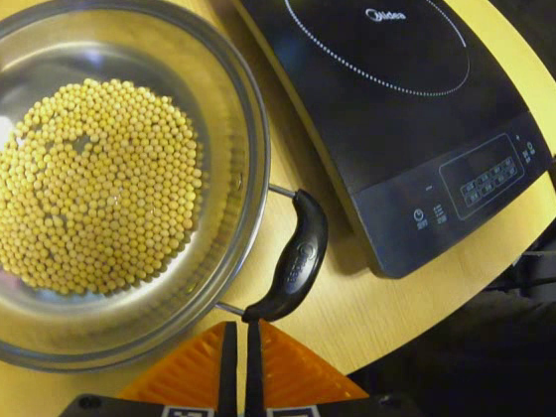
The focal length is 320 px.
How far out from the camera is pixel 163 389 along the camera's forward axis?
0.265 feet

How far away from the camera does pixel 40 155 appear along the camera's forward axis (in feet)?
0.607

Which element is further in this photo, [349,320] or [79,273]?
[349,320]

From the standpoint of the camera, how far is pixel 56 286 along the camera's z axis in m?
0.176

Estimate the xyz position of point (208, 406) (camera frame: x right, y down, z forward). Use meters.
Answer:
(-0.017, 0.066, 0.074)

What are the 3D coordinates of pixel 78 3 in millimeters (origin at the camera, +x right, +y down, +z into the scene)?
(-140, -167, 149)

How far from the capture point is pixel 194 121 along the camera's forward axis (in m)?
0.214

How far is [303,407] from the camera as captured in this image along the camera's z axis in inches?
2.78

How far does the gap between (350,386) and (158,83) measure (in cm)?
24.0

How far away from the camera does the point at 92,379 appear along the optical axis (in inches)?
7.01

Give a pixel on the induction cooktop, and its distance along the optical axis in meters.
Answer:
(391, 85), 0.217 meters

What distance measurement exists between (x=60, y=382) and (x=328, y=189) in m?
0.282

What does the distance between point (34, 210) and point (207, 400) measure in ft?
0.642

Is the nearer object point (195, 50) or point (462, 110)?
point (195, 50)

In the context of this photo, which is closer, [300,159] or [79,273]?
[79,273]

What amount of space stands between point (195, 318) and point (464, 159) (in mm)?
227

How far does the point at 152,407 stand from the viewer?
65 mm

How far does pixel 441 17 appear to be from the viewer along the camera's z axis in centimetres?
25.0
